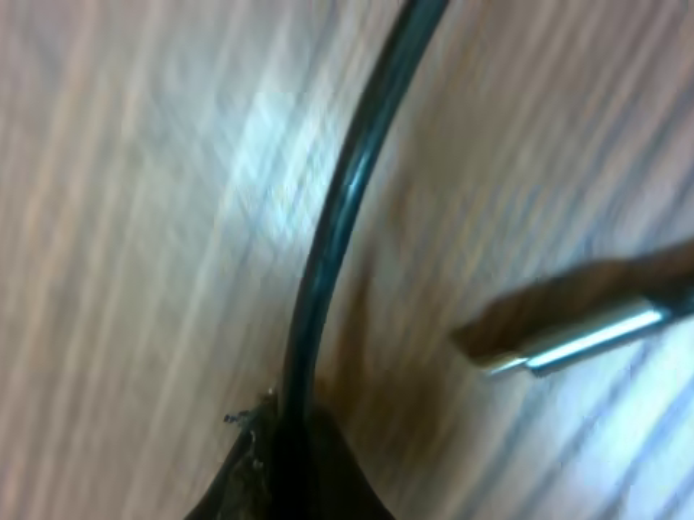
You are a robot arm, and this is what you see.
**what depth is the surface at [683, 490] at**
0.093 meters

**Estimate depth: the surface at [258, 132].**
0.088 meters

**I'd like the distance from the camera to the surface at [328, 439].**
0.075 meters

